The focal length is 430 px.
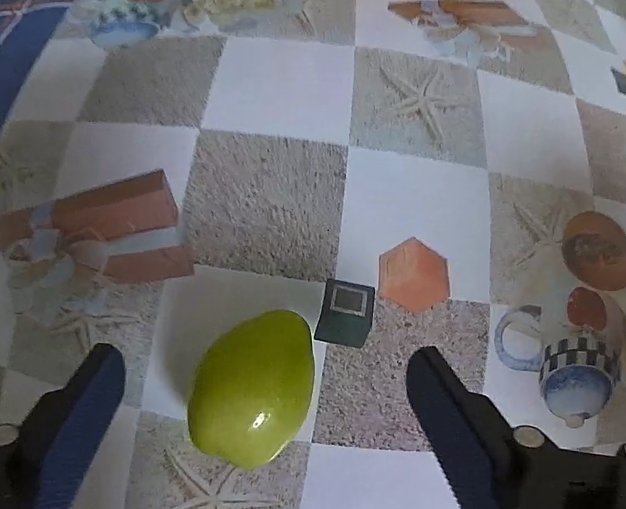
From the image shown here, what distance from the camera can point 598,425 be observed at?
153mm

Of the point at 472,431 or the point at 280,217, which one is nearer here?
the point at 472,431

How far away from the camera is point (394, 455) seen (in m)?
0.148

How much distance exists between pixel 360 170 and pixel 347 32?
0.278 ft

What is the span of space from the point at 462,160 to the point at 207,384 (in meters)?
0.144

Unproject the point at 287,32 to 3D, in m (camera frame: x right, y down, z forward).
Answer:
(-0.011, -0.117, 0.202)

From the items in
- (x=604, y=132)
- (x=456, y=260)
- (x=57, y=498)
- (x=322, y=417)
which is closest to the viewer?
(x=57, y=498)

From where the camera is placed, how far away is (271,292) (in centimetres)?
16.3

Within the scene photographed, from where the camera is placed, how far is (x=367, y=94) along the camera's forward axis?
0.191 m

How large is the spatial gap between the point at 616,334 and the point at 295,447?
0.158 metres

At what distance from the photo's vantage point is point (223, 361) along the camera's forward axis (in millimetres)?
122

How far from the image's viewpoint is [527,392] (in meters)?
0.157

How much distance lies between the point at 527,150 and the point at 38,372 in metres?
0.248

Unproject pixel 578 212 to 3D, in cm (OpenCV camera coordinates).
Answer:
(13.4, -1.9, 18.2)

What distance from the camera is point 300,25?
20.4 centimetres

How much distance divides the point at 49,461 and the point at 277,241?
0.122m

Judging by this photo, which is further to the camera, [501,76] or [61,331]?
[501,76]

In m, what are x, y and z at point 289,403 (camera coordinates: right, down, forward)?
(-0.006, 0.046, 0.124)

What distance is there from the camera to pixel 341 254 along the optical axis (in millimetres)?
169

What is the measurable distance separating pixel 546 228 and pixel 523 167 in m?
0.031

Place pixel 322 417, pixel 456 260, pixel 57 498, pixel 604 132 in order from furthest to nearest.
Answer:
pixel 604 132 > pixel 456 260 > pixel 322 417 > pixel 57 498

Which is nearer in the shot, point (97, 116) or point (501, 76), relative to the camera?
point (97, 116)

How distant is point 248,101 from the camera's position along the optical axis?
18.6 centimetres
